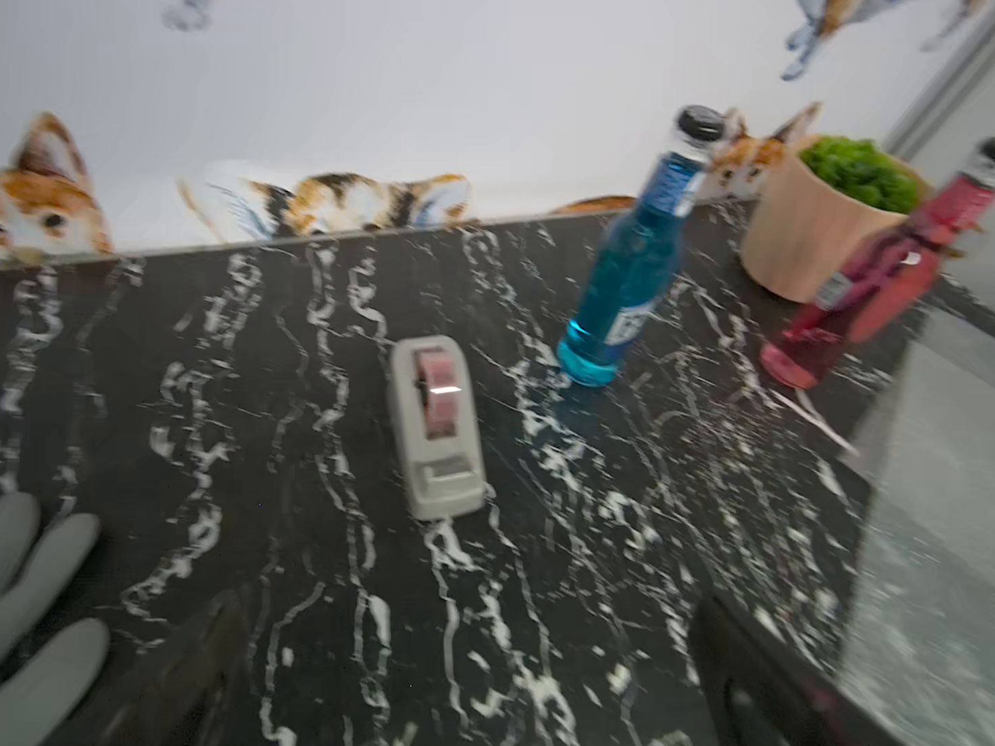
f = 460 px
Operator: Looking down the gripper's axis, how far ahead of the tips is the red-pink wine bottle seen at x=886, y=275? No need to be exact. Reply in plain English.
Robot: In the gripper's forward direction, the gap from the tips to the red-pink wine bottle seen at x=886, y=275 measures 10 in.
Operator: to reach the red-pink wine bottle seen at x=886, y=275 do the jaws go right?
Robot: yes
